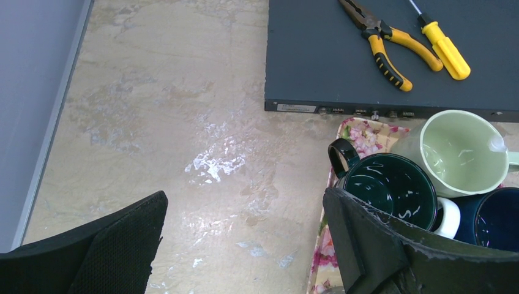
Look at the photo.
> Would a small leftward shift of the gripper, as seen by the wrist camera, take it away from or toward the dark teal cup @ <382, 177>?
Away from
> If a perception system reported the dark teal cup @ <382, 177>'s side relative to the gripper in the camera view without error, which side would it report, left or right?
Right
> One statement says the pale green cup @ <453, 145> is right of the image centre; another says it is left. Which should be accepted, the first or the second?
The first
